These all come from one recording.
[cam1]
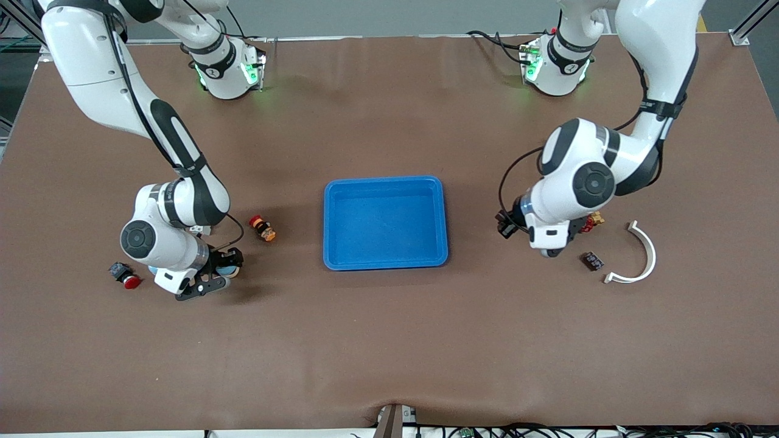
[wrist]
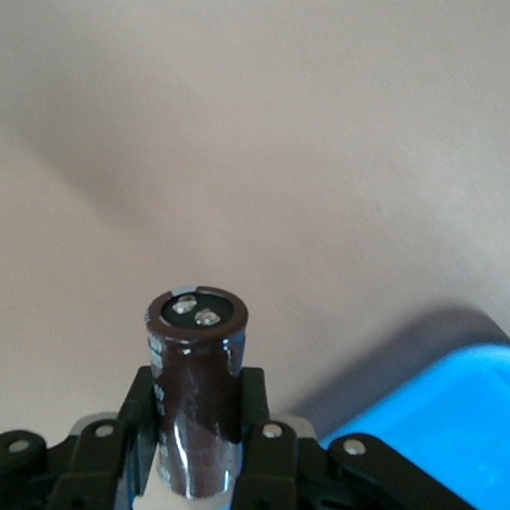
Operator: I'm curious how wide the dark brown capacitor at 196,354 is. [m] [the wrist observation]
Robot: ~0.024 metres.
